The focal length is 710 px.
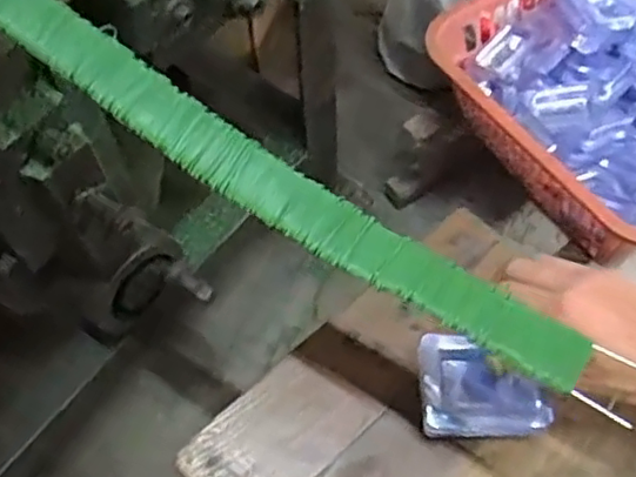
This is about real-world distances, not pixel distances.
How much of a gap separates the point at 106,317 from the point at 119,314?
0.58 inches

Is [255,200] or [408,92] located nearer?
[255,200]

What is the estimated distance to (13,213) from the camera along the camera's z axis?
58.7cm

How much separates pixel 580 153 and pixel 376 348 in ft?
1.51

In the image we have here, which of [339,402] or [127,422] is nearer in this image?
[339,402]

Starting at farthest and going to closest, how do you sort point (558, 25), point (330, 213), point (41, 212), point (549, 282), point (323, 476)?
point (558, 25)
point (41, 212)
point (323, 476)
point (549, 282)
point (330, 213)

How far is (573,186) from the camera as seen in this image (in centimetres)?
73.8

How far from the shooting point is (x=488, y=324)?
1.221 ft

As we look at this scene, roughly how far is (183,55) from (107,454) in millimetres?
570

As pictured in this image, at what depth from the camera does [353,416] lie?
1.733 ft

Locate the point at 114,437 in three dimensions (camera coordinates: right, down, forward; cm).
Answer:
(-27.0, 26.4, 92.8)

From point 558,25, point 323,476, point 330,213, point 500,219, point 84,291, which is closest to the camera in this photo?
point 330,213

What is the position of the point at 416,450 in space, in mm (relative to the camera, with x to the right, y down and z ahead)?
(72, 156, 516)

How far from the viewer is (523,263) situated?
0.47 meters

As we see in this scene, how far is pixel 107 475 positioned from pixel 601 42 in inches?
33.94

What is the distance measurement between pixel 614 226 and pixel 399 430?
346mm

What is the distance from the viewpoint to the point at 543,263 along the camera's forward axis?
1.537 feet

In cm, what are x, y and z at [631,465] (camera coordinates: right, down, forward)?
(22.5, 16.3, 50.4)

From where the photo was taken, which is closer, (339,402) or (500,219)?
(339,402)

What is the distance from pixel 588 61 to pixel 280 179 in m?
0.64

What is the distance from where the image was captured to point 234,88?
3.449 ft

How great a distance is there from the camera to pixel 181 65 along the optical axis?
1046 mm

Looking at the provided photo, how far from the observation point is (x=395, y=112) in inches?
51.82
